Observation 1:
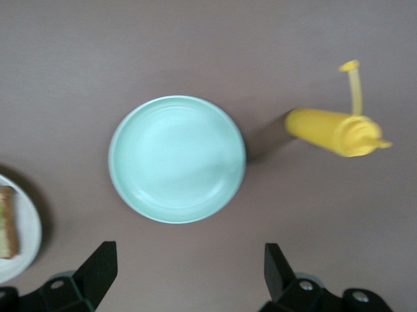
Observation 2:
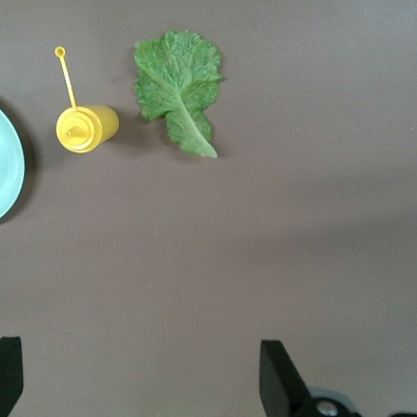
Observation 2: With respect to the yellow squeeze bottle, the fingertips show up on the right side of the frame.
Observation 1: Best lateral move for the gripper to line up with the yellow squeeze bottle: right.
